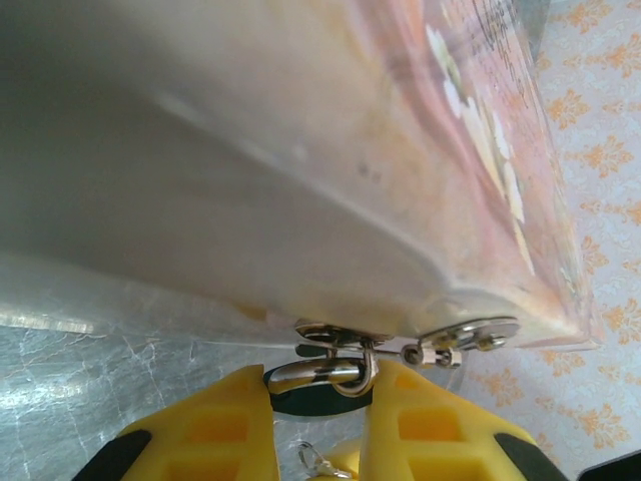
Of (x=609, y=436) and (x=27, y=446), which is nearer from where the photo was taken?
(x=27, y=446)

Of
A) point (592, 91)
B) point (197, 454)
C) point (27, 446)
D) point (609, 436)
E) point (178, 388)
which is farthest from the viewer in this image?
point (592, 91)

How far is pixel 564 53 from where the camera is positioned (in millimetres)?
591

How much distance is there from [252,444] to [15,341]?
12.3 cm

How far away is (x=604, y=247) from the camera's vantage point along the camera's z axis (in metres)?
0.531

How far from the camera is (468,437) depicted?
2.42 inches

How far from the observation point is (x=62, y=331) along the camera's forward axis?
0.490 ft

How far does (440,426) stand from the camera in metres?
0.069

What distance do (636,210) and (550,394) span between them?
0.274 meters

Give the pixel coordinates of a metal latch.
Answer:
(336, 334)

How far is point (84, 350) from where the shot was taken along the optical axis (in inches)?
6.18

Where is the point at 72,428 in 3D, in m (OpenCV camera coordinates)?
(-0.099, 0.076, 0.159)

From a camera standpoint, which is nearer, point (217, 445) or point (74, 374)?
point (217, 445)

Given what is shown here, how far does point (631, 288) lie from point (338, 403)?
0.587 metres

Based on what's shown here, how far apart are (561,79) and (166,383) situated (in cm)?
67.4

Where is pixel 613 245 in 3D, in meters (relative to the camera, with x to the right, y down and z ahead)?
(0.401, 0.005, 0.525)

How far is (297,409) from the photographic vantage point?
3.30 inches

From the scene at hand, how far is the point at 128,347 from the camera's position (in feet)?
0.559
